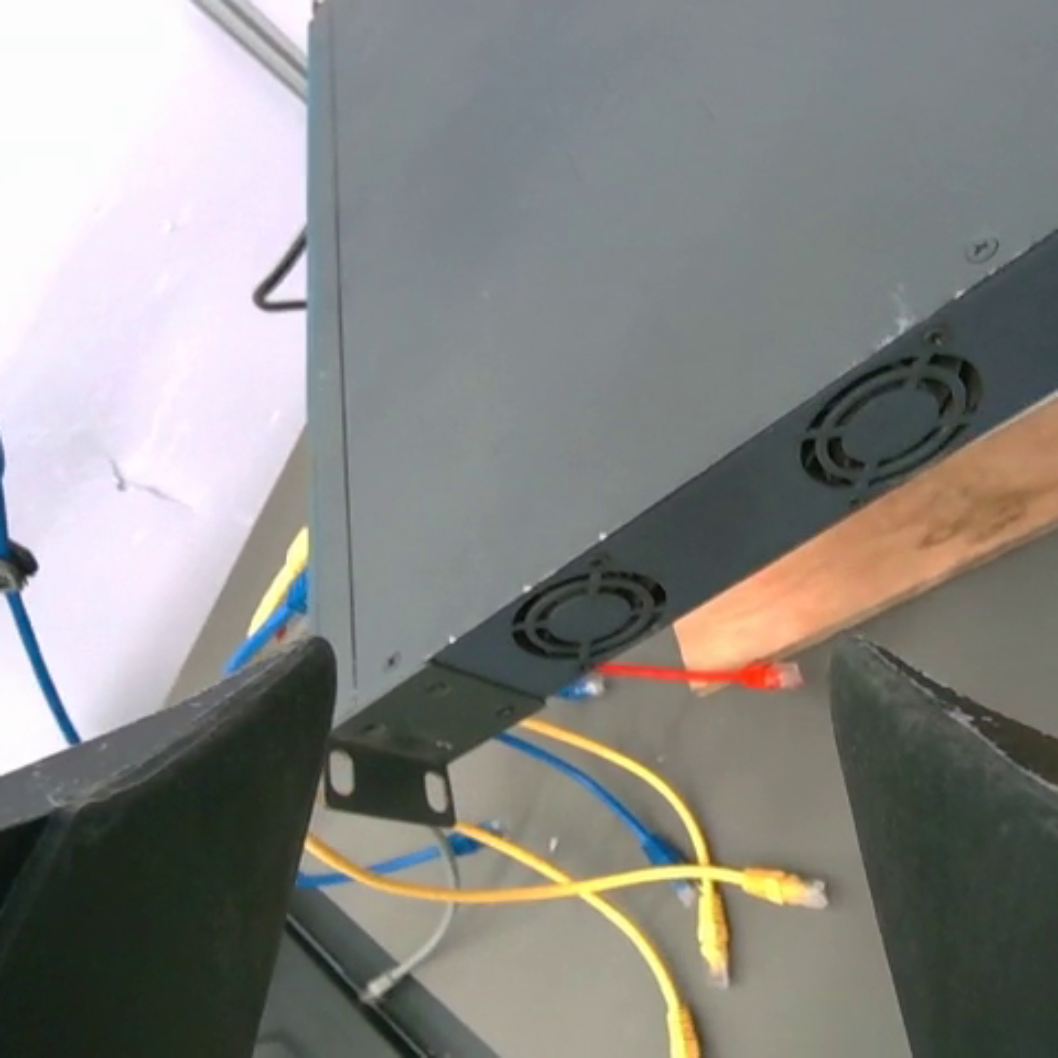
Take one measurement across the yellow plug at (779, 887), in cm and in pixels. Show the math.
Real size ≈ 4.0 cm
Edges: (744, 882), (824, 895)
Size in pixels = √((824 − 744)² + (895 − 882)²) = 81 px
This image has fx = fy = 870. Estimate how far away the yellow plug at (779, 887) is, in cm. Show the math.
Depth = focal length × real size / size in pixels = 870 × 4.0 / 81 = 43.0 cm
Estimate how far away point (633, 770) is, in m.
0.507
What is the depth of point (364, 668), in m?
0.217
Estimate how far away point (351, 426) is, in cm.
27.0
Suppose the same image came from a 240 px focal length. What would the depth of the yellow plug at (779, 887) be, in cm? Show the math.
Depth = focal length × real size / size in pixels = 240 × 4.0 / 81 = 11.9 cm
